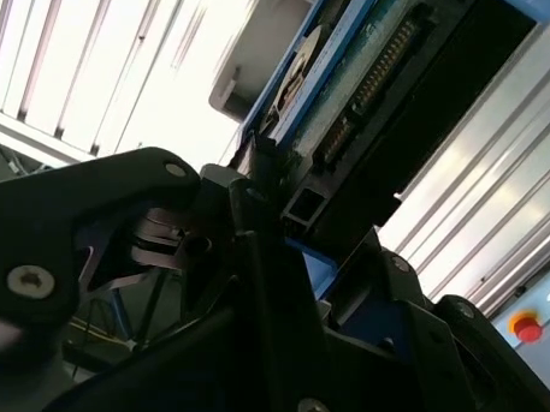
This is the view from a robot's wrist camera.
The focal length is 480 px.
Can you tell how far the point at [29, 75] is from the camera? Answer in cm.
47.4 centimeters
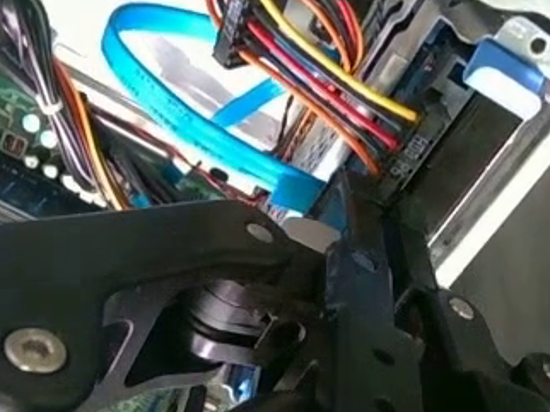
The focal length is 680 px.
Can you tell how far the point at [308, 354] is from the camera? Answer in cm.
9.6 centimeters
